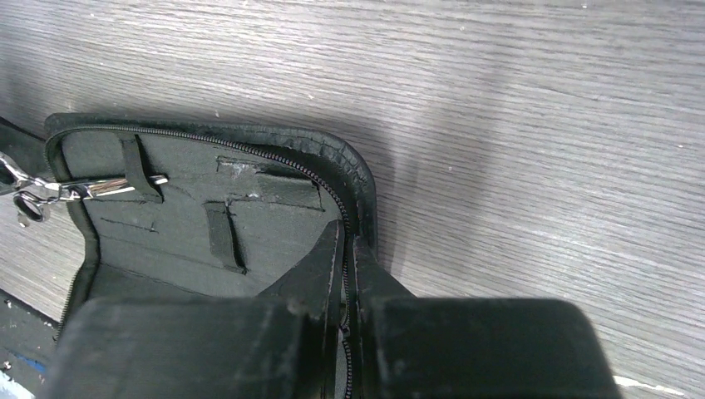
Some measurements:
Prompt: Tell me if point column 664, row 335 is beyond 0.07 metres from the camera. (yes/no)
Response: Yes.

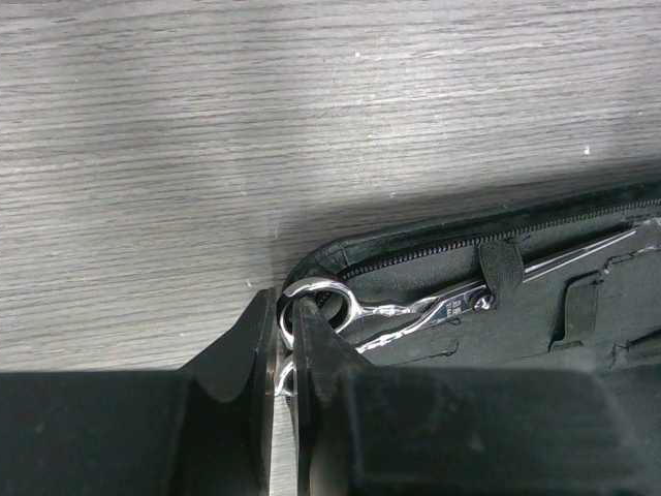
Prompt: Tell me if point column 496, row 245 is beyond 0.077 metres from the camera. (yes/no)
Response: Yes.

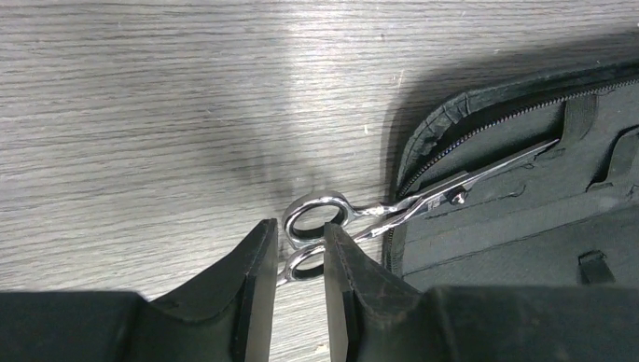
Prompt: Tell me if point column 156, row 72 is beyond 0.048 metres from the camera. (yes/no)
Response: Yes.

